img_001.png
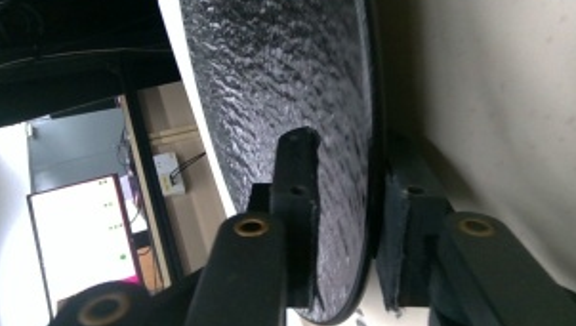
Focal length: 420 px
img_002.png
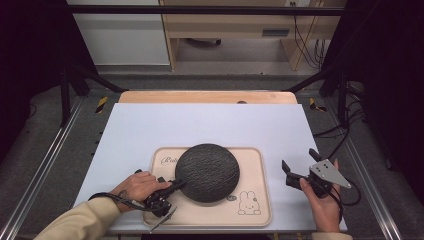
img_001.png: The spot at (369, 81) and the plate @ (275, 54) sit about 8.5 cm from each other.
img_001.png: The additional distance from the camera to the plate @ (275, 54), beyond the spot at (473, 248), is 9.7 cm.
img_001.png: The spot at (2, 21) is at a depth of 138.1 cm.
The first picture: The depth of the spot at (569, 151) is 6.8 cm.
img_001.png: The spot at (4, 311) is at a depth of 311.6 cm.
